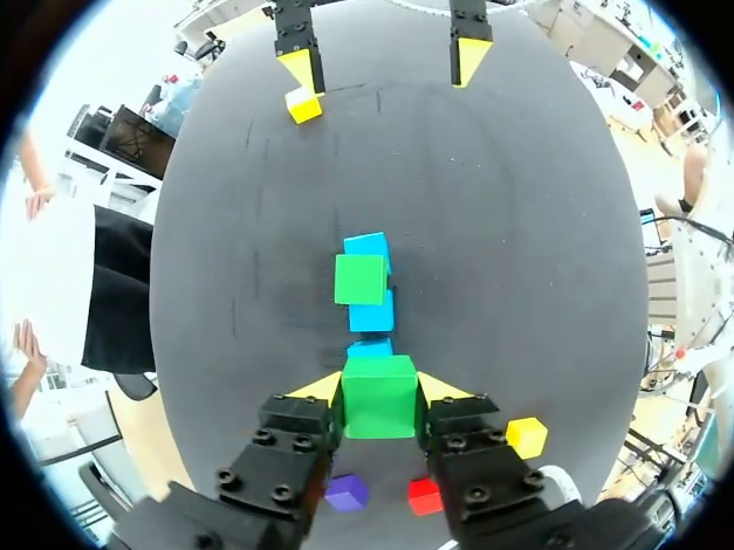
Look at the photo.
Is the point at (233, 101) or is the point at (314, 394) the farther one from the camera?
Of the point at (233, 101) and the point at (314, 394), the one farther from the camera is the point at (233, 101).
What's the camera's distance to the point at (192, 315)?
Along the camera's viewing axis, the point at (192, 315) is 9.3 in out.
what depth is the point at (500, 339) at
The point at (500, 339) appears at a camera distance of 7.3 in.
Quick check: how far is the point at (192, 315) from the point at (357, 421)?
The real-world distance between the point at (192, 315) and the point at (357, 421) is approximately 9.8 in.
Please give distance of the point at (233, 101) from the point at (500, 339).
Going straight from the point at (233, 101) to the point at (500, 339) covers 18.3 in.
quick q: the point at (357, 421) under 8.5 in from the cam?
yep
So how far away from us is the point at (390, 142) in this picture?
By my estimate, the point at (390, 142) is 8.6 in from the camera.
